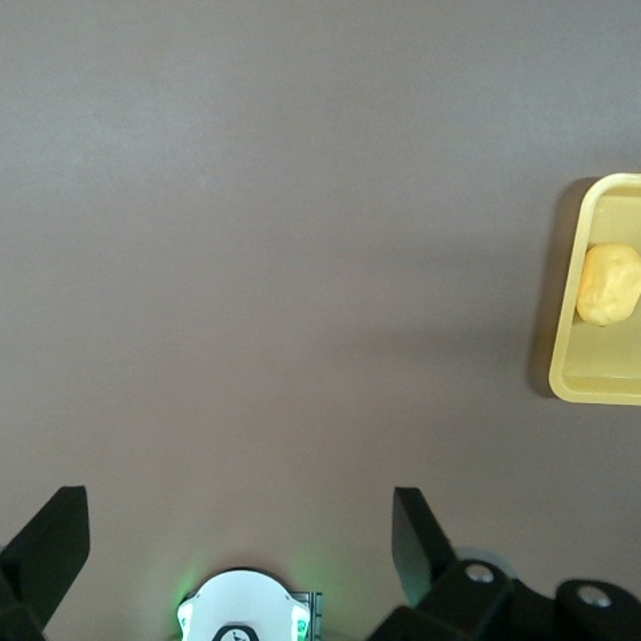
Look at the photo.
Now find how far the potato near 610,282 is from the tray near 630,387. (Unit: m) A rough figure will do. Best guess: 0.15 m.
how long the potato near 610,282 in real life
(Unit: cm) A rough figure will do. Estimated 9 cm.
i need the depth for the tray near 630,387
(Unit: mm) It's about 621 mm away.
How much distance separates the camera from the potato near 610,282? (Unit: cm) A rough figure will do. That's 56 cm.
